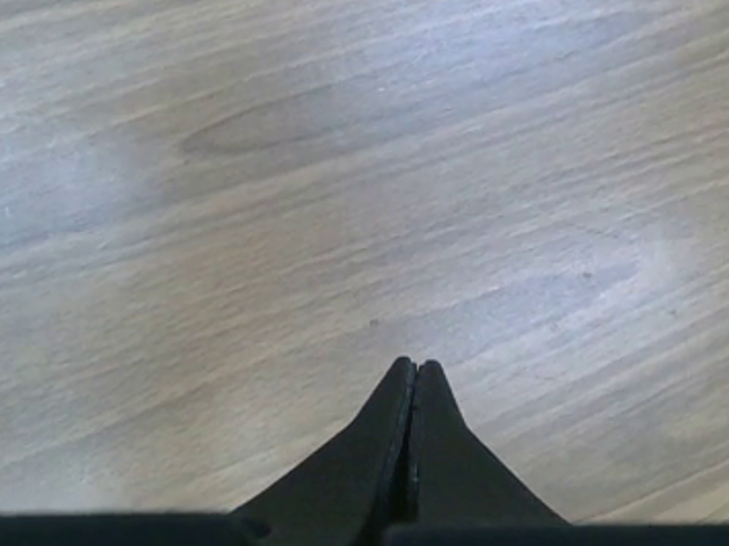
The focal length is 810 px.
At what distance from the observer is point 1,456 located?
0.773 ft

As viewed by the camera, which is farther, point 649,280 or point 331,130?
point 649,280

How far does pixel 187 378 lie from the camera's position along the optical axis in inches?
9.57

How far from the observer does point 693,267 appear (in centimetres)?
27.5

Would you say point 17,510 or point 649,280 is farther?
point 649,280

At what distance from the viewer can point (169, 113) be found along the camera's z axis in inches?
9.09

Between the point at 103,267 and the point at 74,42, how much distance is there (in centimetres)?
6.1

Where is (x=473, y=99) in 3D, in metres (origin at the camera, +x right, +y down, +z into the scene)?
(0.034, -0.054, 0.248)

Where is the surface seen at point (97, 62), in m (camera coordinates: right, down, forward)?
(-0.072, -0.057, 0.225)

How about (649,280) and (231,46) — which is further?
(649,280)

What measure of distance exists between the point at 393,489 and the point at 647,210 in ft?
0.681

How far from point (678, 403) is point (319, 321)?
136 millimetres

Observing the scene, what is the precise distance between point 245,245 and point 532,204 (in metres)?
0.092

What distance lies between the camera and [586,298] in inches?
10.52

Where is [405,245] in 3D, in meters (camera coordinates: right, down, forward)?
(0.013, -0.009, 0.251)

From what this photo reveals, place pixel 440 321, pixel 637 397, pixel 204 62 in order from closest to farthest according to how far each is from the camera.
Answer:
pixel 204 62, pixel 440 321, pixel 637 397

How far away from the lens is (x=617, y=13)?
0.834 ft

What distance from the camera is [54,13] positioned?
221 mm

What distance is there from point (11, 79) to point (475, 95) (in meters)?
0.130

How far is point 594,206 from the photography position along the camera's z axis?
263 mm

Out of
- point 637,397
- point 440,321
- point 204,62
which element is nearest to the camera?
point 204,62

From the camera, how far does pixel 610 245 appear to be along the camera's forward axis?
10.47 inches

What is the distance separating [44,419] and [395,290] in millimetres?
107
